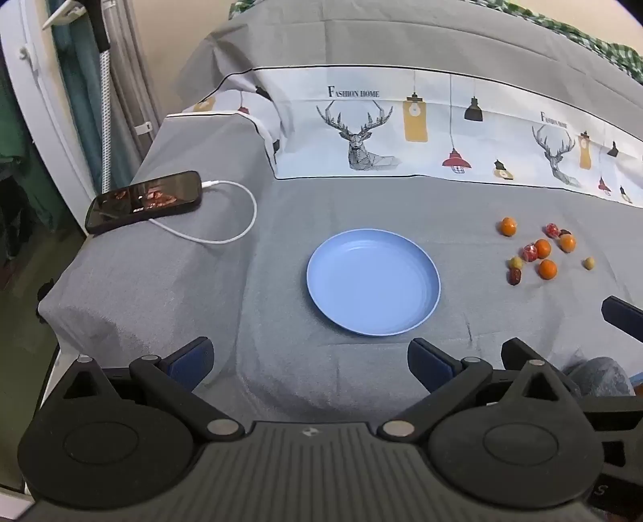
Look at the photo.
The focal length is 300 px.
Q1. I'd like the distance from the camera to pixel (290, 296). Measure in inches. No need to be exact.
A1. approx. 17 inches

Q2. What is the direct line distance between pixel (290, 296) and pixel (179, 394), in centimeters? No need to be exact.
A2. approx. 36 centimeters

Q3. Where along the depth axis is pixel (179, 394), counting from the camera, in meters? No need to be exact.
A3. approx. 0.07 meters

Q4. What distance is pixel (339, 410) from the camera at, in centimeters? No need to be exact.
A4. approx. 33 centimeters

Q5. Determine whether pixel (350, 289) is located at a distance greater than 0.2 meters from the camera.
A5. yes

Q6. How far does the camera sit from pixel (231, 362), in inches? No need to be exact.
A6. approx. 13 inches

